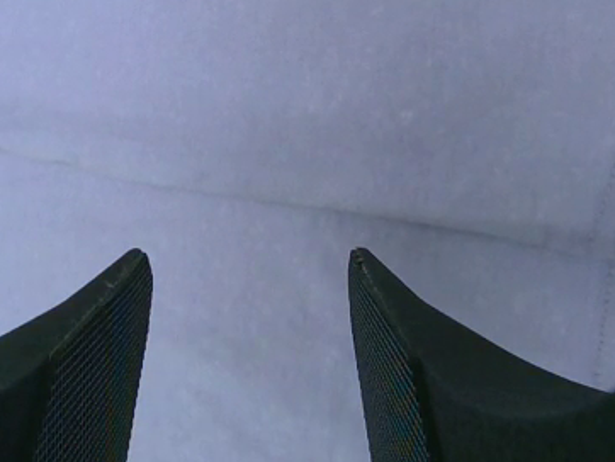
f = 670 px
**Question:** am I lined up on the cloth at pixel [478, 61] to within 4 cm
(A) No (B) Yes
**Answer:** A

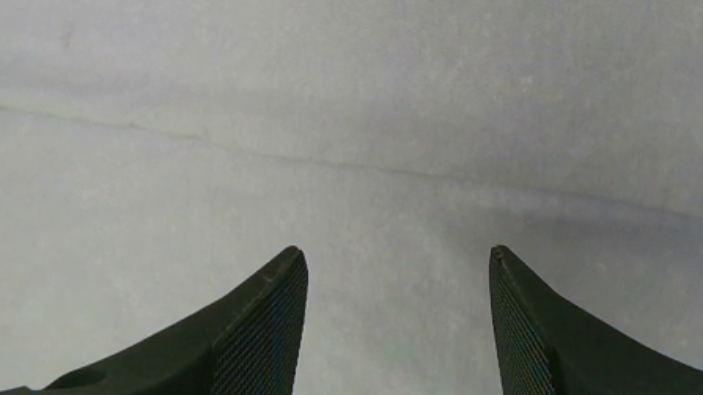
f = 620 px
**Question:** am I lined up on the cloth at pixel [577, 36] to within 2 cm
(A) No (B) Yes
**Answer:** A

